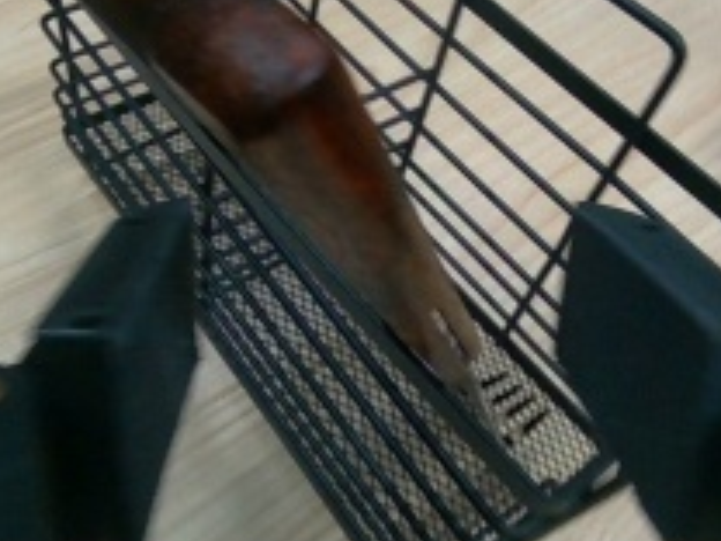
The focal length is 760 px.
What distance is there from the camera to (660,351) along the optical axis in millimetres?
84

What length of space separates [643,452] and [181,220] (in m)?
0.062

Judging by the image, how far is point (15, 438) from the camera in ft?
0.202

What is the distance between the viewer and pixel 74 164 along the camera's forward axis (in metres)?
0.293

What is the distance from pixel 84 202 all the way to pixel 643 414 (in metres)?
0.244

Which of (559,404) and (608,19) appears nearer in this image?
(559,404)

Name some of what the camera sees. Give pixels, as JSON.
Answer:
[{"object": "black wire basket", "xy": [393, 109]}]

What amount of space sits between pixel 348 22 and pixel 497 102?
0.274 feet

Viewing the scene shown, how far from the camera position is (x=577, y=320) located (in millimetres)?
103

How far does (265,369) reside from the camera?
0.259 m

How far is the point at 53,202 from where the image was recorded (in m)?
0.282

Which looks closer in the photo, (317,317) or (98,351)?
(98,351)

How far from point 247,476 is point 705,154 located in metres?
0.267

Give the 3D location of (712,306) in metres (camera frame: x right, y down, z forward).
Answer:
(0.036, 0.004, 0.079)

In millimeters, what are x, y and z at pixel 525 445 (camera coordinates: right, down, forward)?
(55, 58, 259)

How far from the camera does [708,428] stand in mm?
78

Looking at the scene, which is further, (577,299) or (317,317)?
(317,317)

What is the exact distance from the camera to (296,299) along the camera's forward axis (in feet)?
0.903
